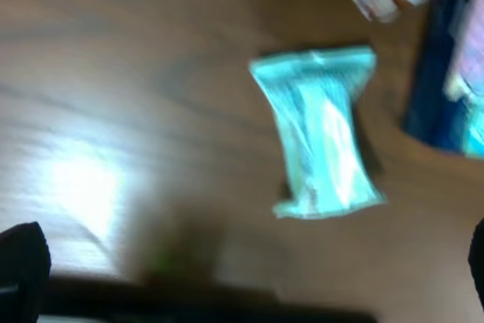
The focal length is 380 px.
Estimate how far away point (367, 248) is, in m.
0.33
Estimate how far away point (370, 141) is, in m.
0.30
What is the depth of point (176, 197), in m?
0.29
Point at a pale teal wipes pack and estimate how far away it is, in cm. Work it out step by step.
Pixel: (311, 81)
Endpoints: (311, 51), (331, 215)
Size in the image = √((331 - 311)² + (215 - 51)²) = 165 px
Physical size ≈ 11.8 cm
Distance = focal length × physical size / size in the image = 380 × 11.8 / 165 = 27.2 cm
